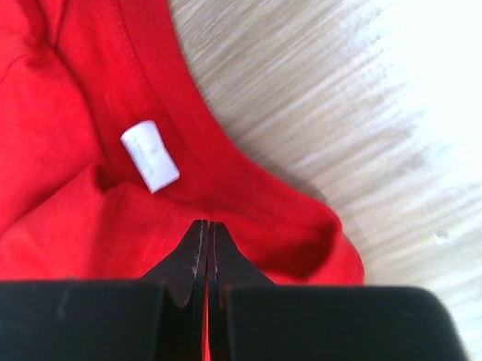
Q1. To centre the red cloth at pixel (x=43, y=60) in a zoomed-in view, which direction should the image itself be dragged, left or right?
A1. Right

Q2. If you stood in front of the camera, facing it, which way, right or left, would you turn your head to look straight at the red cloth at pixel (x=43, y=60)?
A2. Right

